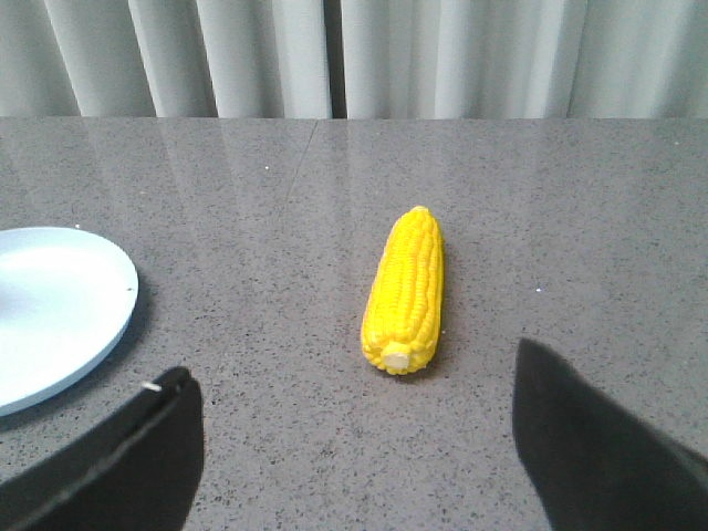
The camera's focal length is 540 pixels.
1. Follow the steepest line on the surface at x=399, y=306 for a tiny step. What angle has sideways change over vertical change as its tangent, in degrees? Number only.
78
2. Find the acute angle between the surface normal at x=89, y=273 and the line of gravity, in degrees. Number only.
28
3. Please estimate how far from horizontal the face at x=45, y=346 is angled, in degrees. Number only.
1
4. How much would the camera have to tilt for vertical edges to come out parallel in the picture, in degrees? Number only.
37
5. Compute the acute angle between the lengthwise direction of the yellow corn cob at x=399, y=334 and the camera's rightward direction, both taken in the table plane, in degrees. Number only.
79
